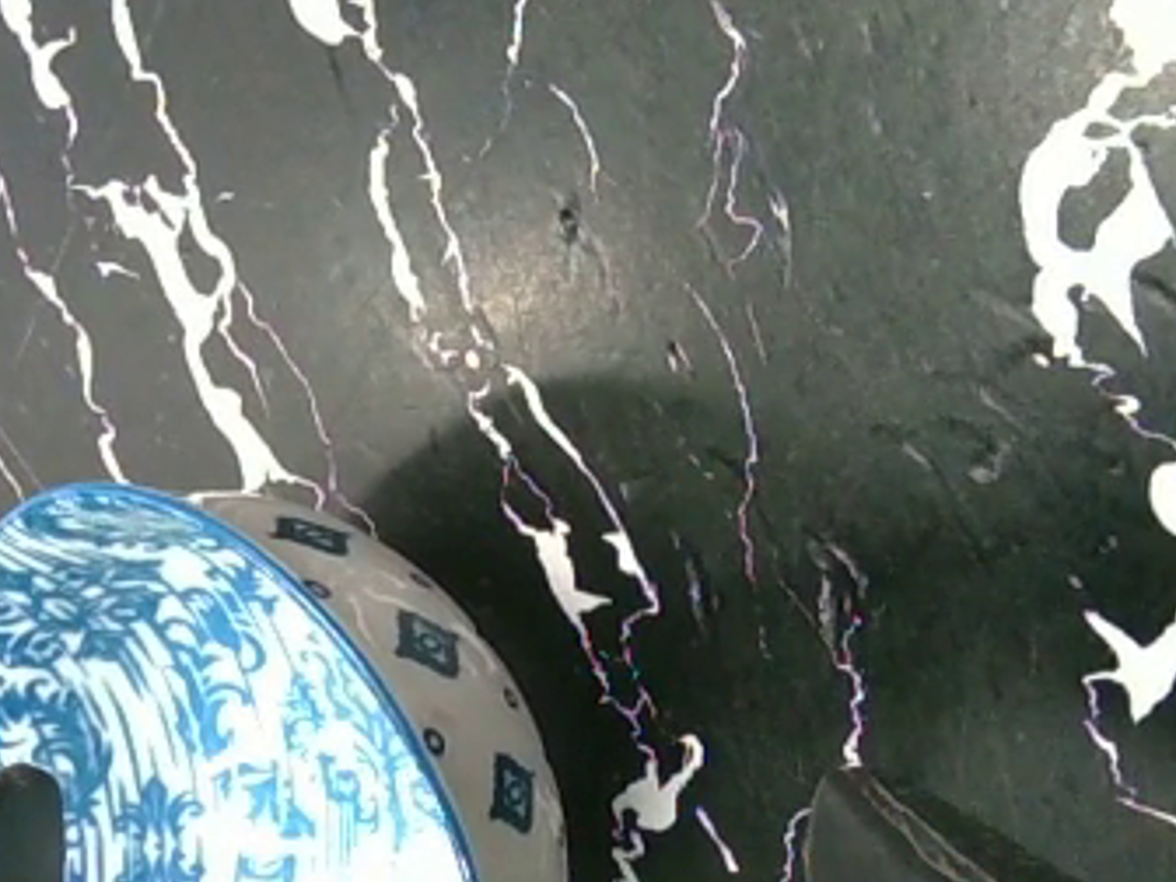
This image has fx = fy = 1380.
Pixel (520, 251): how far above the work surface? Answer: Approx. 0 mm.
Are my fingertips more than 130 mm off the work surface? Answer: No.
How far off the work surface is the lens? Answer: Approx. 169 mm.
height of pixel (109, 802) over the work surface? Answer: Approx. 35 mm.
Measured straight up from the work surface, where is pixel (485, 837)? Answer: Approx. 52 mm.
